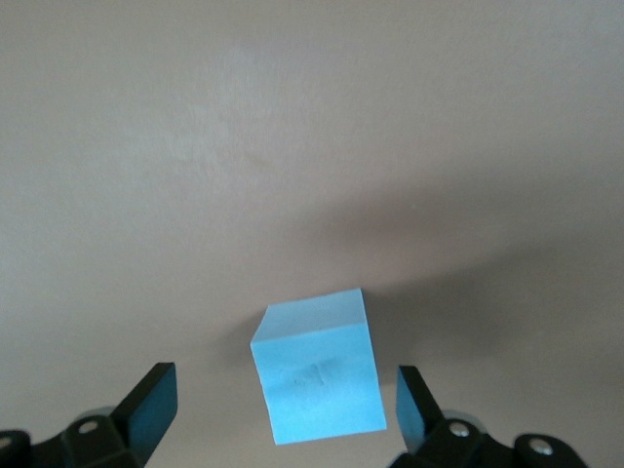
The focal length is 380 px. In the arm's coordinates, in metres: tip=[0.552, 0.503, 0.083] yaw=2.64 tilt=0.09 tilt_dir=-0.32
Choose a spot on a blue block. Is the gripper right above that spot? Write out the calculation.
Blue block: pixel (318, 377)
Where the gripper would land: (294, 355)
Gap right in the image ≈ 0.011 m
Gap up in the image ≈ -0.011 m
Image right, in the arm's axes = (cos(yaw), sin(yaw)) = (cos(2.64), sin(2.64)) = (-0.877, 0.481)
Image up, in the arm's axes = (-sin(yaw), cos(yaw)) = (-0.481, -0.877)
Move = gap right × image right + gap up × image up = 0.011 × (-0.877, 0.481) + (-0.011) × (-0.481, -0.877) = (-0.004, 0.015) m
New position = tip + move = (0.552, 0.503) + (-0.004, 0.015) = (0.548, 0.518) m
Distance to move = √((-0.004)² + 0.015²) = 0.016 m
Lined up (within 0.02 m)? 0.016 < 0.02, so yes
